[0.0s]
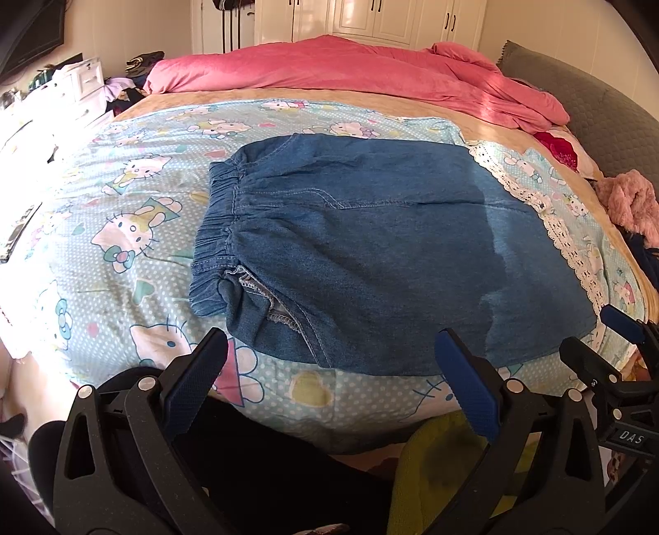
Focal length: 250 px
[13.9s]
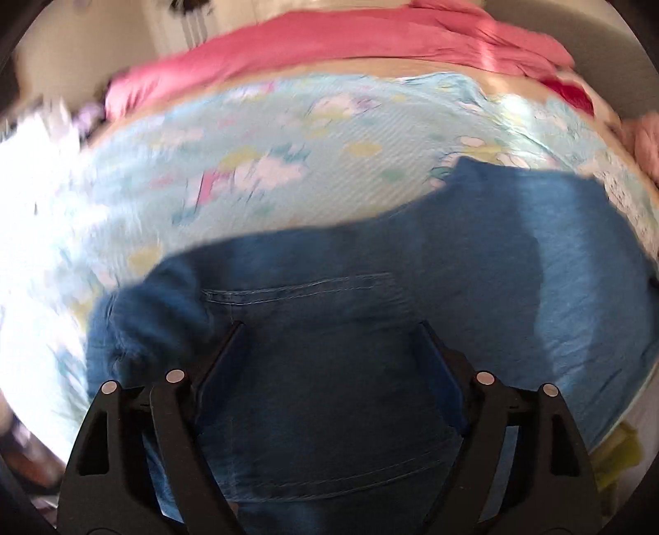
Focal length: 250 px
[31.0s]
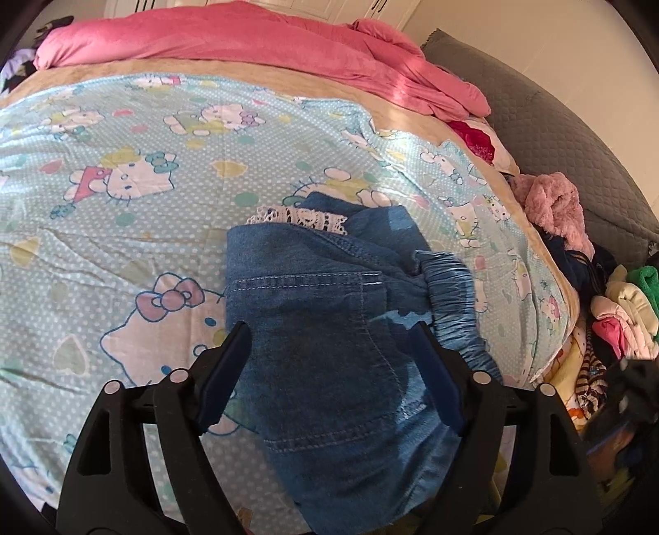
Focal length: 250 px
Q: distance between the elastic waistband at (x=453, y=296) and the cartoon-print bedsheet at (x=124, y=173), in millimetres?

288

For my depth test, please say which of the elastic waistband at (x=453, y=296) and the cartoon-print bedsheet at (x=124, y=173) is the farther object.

cartoon-print bedsheet

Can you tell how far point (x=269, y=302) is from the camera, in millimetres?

134

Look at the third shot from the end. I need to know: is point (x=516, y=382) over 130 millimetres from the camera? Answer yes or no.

no

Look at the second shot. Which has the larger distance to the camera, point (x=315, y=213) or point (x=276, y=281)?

point (x=315, y=213)

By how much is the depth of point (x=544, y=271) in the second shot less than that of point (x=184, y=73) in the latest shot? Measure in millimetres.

203

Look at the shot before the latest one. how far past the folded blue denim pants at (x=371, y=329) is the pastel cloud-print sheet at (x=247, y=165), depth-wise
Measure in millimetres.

112

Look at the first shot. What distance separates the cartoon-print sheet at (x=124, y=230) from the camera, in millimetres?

216

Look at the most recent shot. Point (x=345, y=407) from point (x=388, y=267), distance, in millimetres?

88

